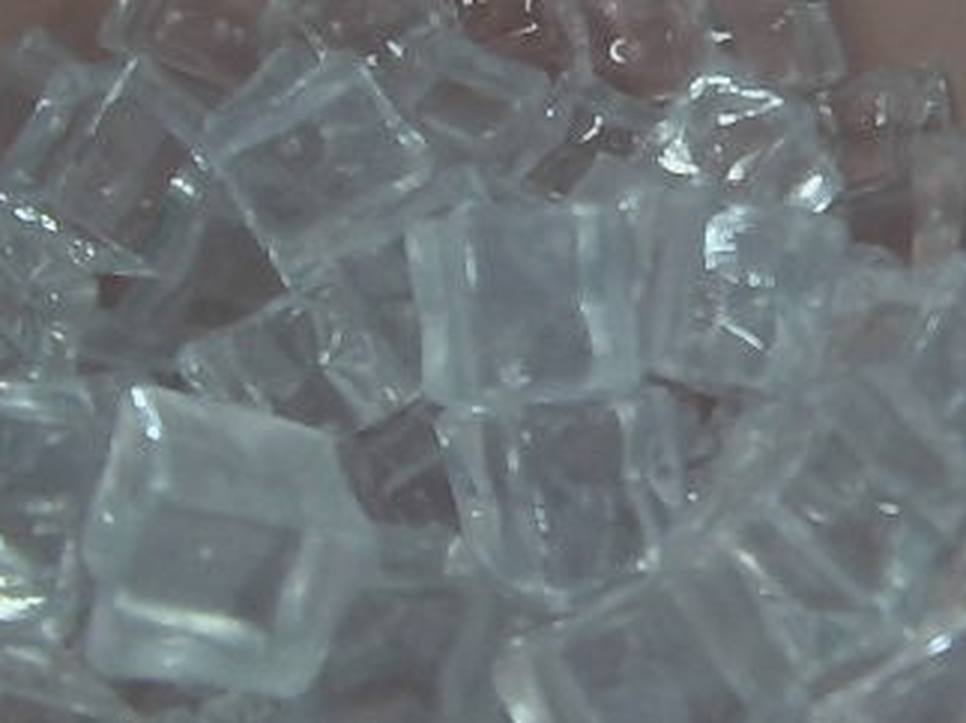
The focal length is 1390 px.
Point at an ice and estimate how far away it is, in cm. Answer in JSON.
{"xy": [228, 536], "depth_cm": 13.0}
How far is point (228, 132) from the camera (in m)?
0.182
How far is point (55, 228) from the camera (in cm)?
17.2
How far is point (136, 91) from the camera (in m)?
0.180
